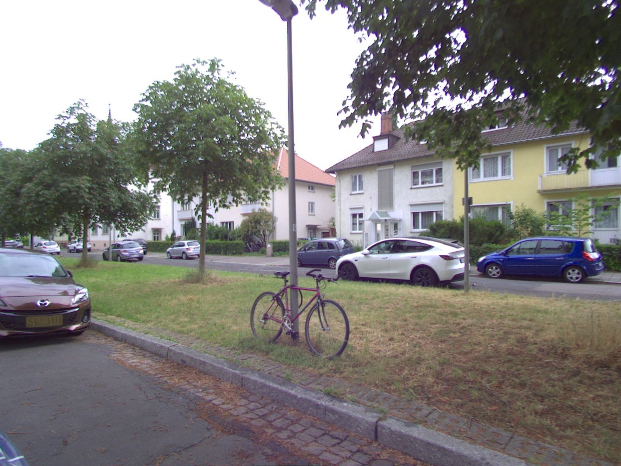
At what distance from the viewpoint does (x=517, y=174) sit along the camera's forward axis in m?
22.8

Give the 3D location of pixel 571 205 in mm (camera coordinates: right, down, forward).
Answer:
(14000, -1422, 21498)

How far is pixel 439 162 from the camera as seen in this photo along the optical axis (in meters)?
26.0

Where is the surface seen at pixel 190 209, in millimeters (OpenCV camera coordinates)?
(-14135, -2620, 44821)

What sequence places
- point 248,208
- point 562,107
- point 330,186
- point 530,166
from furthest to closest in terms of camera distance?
point 330,186 > point 248,208 > point 530,166 > point 562,107

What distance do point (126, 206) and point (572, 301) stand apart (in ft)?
59.9

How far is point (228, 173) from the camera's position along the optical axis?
11765mm

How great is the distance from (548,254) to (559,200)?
679cm

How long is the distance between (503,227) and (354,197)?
11.6m

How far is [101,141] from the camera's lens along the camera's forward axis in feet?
56.6

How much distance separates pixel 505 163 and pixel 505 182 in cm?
135

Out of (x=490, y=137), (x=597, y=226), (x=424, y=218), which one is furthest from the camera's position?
(x=424, y=218)

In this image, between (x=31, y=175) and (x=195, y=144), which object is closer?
(x=195, y=144)

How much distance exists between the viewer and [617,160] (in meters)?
22.8

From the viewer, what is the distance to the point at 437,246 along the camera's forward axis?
477 inches

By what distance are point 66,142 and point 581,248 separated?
813 inches

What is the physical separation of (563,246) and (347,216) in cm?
1737

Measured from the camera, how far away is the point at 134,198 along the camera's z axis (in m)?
18.3

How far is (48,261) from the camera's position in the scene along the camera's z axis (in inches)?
256

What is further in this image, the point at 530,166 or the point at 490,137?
the point at 530,166

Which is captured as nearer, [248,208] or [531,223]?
[531,223]

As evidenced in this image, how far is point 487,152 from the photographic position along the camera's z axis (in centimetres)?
2406

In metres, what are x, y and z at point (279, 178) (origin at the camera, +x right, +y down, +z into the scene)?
(-1.10, -1.84, 13.34)
